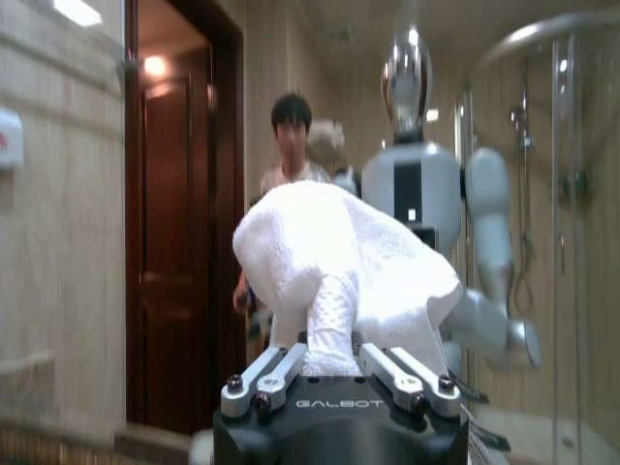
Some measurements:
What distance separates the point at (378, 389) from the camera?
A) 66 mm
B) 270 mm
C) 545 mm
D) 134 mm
D
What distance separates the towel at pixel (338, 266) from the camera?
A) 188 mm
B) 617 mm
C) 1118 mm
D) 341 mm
A
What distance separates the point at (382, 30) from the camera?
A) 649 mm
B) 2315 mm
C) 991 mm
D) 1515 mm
B
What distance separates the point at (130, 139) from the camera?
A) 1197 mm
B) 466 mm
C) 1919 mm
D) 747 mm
A
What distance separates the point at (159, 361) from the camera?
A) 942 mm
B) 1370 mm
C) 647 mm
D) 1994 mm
D
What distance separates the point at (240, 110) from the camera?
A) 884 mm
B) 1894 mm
B
